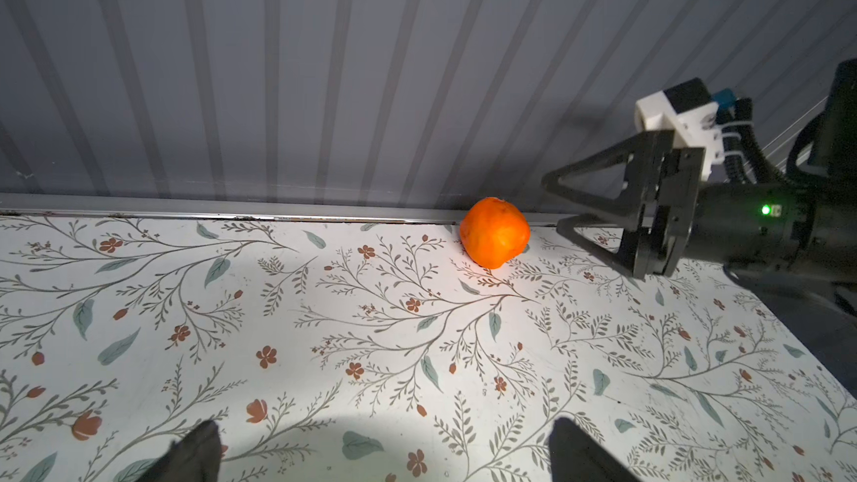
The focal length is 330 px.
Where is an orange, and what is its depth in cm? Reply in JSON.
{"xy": [493, 230], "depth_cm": 35.9}
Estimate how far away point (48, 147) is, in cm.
30.8
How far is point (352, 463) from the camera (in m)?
0.24
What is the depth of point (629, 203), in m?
0.24
